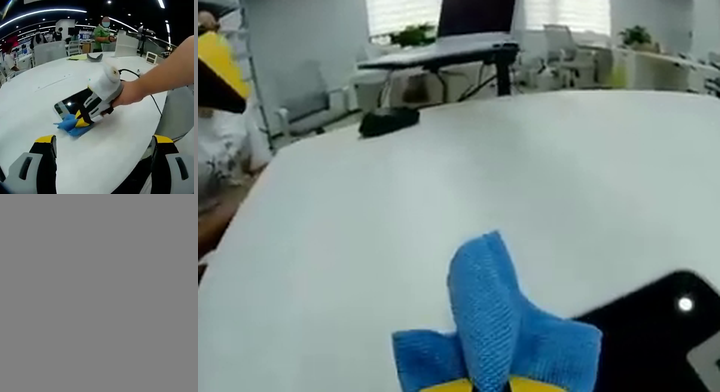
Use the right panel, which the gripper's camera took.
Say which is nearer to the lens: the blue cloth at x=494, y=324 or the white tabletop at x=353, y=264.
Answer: blue cloth
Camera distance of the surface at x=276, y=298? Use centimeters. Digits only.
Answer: 18.7
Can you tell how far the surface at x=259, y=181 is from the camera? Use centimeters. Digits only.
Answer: 40.6
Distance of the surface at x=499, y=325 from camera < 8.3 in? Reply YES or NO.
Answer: YES
